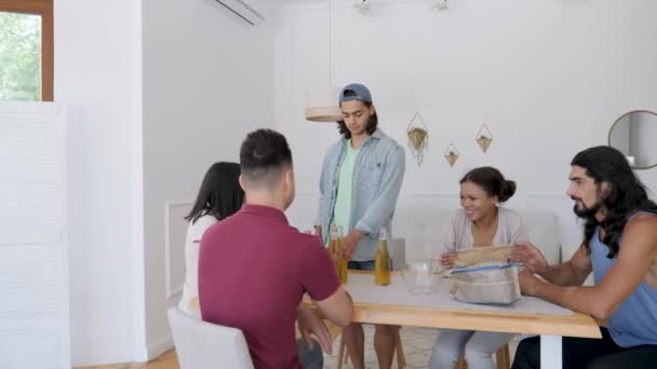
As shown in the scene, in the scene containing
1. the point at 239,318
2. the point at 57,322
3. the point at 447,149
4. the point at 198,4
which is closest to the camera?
the point at 239,318

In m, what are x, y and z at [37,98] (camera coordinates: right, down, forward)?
(-1.78, -0.52, 3.01)

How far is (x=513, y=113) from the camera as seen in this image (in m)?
4.09

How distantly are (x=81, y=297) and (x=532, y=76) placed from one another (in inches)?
143

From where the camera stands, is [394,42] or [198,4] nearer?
[198,4]

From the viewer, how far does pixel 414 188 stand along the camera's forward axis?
14.2 feet

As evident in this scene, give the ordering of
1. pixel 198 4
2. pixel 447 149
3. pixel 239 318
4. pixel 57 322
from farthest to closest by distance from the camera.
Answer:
pixel 447 149, pixel 198 4, pixel 57 322, pixel 239 318

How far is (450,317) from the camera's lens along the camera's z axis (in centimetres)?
126

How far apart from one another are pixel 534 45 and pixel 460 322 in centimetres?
341

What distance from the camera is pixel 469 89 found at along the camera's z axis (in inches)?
165

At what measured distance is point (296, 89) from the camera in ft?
15.4

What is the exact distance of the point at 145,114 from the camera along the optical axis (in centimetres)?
291

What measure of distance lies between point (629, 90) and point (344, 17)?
2.44 m

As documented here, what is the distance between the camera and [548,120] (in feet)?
13.2

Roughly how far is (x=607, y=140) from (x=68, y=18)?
3.89 m

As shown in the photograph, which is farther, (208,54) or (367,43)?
(367,43)

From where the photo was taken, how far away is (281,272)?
3.70 ft

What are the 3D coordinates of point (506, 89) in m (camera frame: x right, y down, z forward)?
(1.48, -0.79, 4.09)

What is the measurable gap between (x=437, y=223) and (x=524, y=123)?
3.60 feet

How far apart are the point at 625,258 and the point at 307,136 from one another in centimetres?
355

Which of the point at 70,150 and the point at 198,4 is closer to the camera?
the point at 70,150

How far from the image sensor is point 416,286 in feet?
4.99

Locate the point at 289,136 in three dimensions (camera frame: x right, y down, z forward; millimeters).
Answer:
(-380, -463, 4750)
